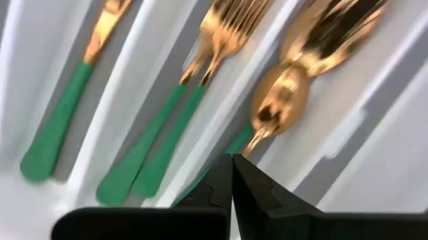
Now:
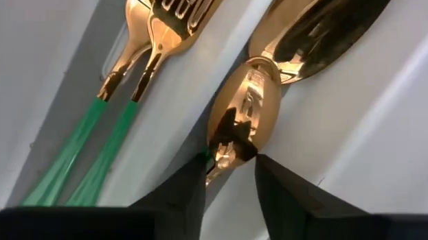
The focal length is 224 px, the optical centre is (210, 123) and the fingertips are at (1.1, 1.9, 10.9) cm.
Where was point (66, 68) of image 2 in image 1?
[160, 67]
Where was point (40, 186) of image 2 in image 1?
[139, 142]
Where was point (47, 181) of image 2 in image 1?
[143, 140]
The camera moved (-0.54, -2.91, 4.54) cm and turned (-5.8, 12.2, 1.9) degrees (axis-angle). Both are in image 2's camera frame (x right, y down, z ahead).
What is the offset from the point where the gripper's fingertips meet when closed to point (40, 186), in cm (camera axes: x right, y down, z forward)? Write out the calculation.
In image 1: (139, 142)
Lens distortion: small
Without the rotation = (139, 142) rotated by (5.8, -12.2, -1.9) degrees = (83, 123)
Disparity in y = 123 - 186 = -63 px
Pixels from centre = 123 - 123 = 0 px
Depth = (focal length × move down - pixels from centre × move ahead) / disparity = (224 × (-2.91) - 0 × 4.54) / (-63) = (-651.84 - 0) / (-63) = -651.84 / (-63) = 10.3 cm
Right of the camera ≈ -8.0 cm
Down from the camera ≈ 2.9 cm
Offset = (right, down, depth) - fingertips = (-8.0, 2.9, 10.3) - (1.1, 1.9, 10.9) = (-9.1, 1.0, -0.6) cm
Between the fingers? no
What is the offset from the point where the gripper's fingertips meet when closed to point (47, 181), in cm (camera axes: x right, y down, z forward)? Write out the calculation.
In image 1: (143, 140)
Lens distortion: small
Without the rotation = (143, 140) rotated by (5.8, -12.2, -1.9) degrees = (87, 121)
Disparity in y = 121 - 181 = -60 px
Pixels from centre = 121 - 123 = -2 px
Depth = (focal length × move down - pixels from centre × move ahead) / disparity = (224 × (-2.91) - (-2) × 4.54) / (-60) = (-651.84 - (-9.08)) / (-60) = -642.76 / (-60) = 10.7 cm
Right of the camera = (x - centre x) × depth / focal length = (47 - 210) × 10.7 / 224 = -7.8 cm
Down from the camera = (y - centre y) × depth / focal length = (181 - 123) × 10.7 / 224 = 2.8 cm
Offset = (right, down, depth) - fingertips = (-7.8, 2.8, 10.7) - (1.1, 1.9, 10.9) = (-8.9, 0.9, -0.2) cm
Between the fingers? no
